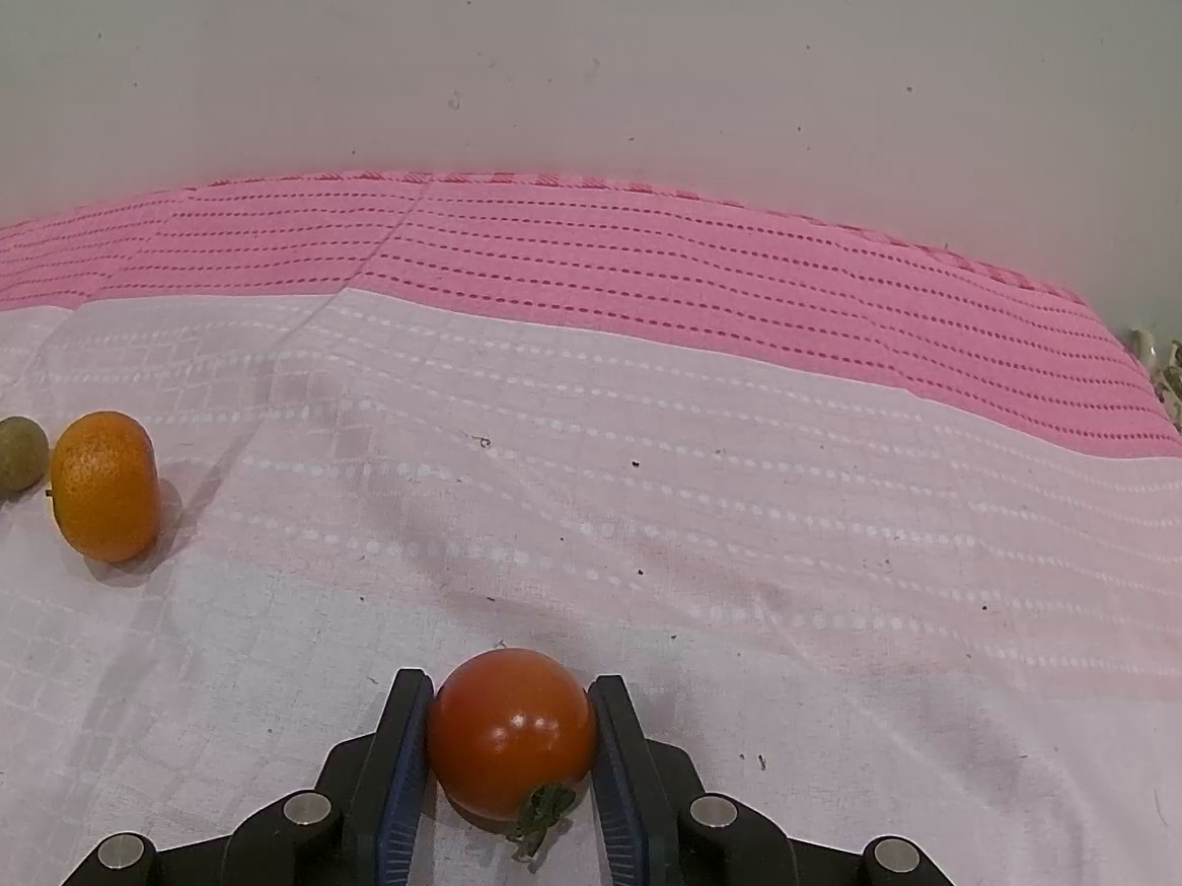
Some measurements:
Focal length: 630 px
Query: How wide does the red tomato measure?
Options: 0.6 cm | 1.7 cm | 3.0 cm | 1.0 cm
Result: 3.0 cm
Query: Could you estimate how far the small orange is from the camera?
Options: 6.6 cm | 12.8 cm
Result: 12.8 cm
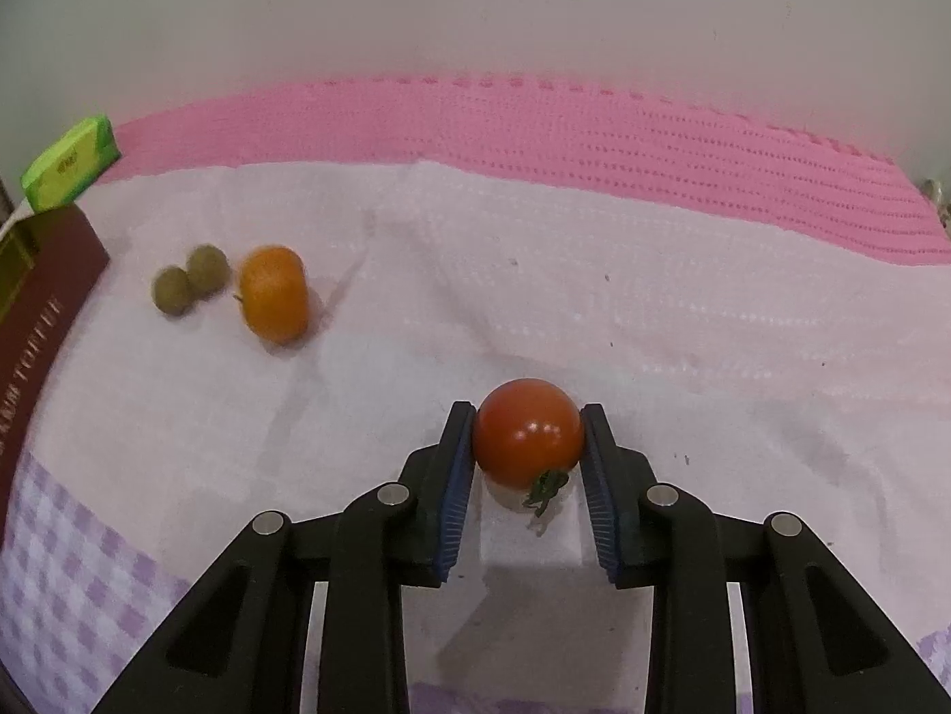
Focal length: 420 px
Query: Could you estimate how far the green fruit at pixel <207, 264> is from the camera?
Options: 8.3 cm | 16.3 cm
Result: 16.3 cm
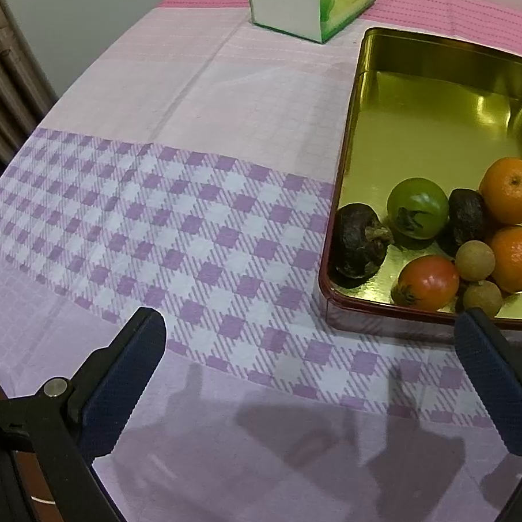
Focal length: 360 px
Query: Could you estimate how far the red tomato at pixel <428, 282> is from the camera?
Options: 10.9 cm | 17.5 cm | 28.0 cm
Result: 17.5 cm
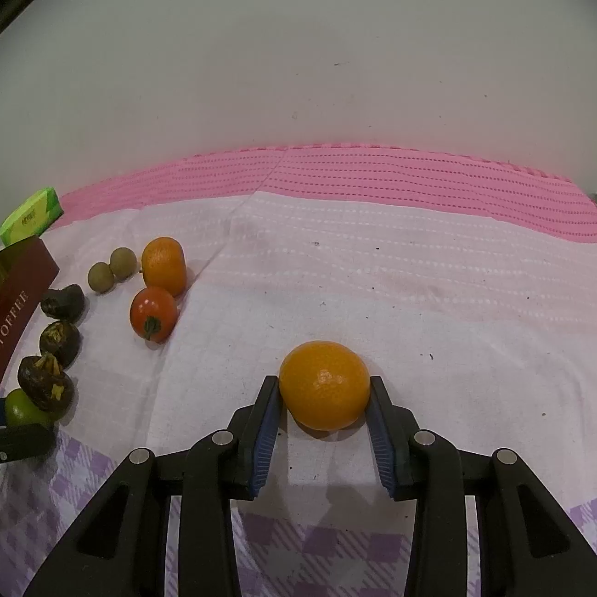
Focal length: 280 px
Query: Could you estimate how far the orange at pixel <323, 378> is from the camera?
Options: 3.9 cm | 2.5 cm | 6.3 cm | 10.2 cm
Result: 10.2 cm
